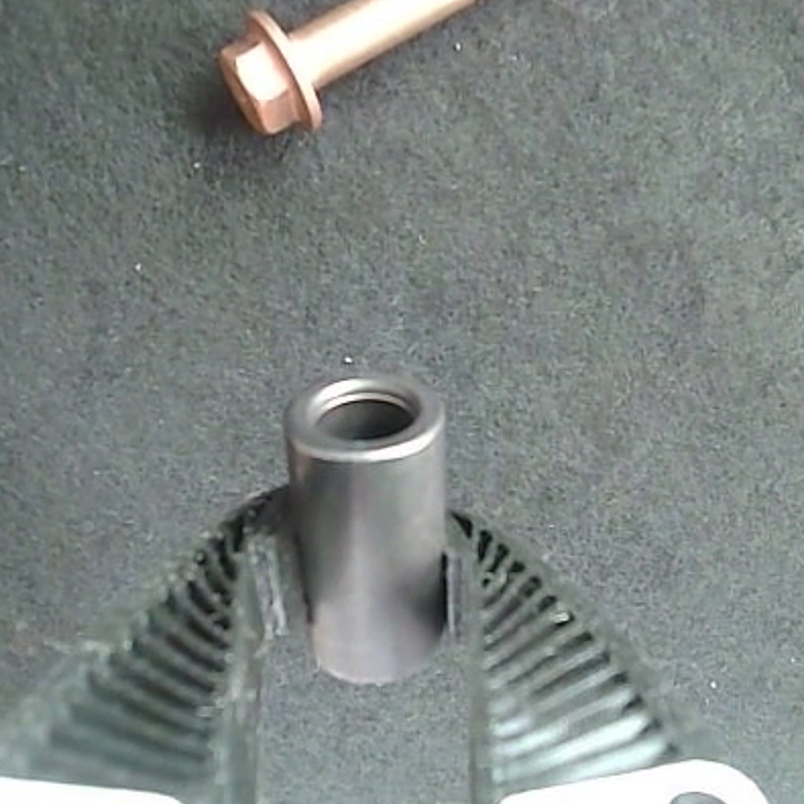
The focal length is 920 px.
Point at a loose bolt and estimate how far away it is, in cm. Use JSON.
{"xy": [404, 7], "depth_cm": 16.0}
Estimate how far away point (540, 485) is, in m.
0.193
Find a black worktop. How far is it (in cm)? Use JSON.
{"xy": [770, 310], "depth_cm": 19.9}
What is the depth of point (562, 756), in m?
0.084
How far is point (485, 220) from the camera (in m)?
0.182
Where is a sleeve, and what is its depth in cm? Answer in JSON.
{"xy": [365, 495], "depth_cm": 10.6}
